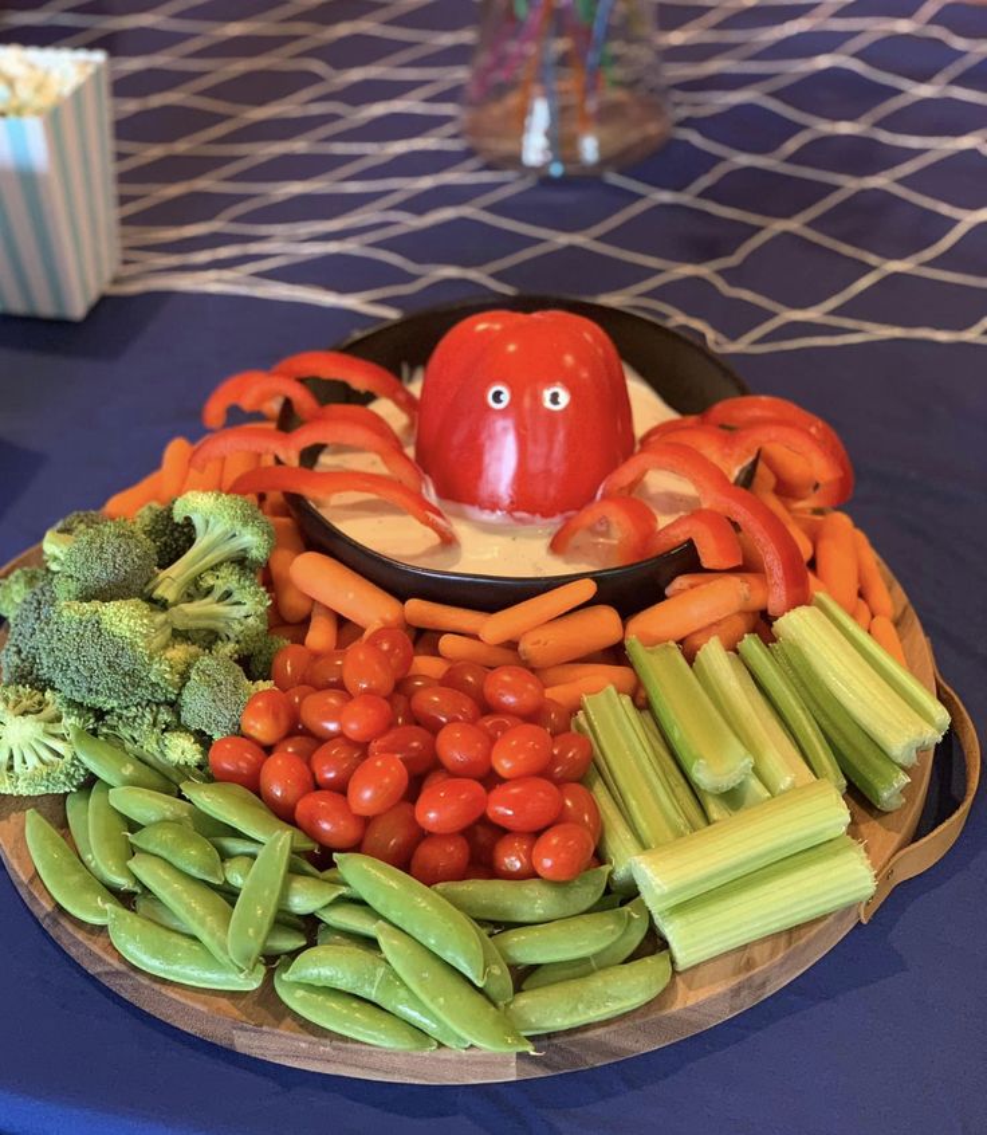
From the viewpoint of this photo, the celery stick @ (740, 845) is 880 millimeters away.
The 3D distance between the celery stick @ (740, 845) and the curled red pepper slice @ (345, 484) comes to 284 millimeters.
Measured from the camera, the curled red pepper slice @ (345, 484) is 1030 millimeters away.
